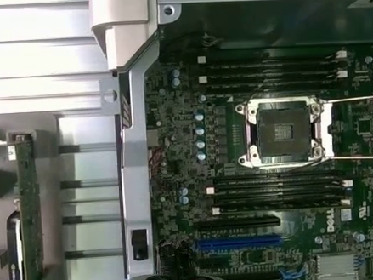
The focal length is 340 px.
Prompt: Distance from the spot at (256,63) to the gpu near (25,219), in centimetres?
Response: Approximately 27.9 centimeters

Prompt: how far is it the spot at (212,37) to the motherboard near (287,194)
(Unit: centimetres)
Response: Approximately 18.5 centimeters

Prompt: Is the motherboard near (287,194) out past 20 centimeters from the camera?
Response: Yes

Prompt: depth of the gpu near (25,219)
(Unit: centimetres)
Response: Approximately 29.0 centimeters

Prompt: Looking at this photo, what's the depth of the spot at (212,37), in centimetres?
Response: Approximately 32.1 centimeters

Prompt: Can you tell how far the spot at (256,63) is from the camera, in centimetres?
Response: Approximately 36.7 centimeters

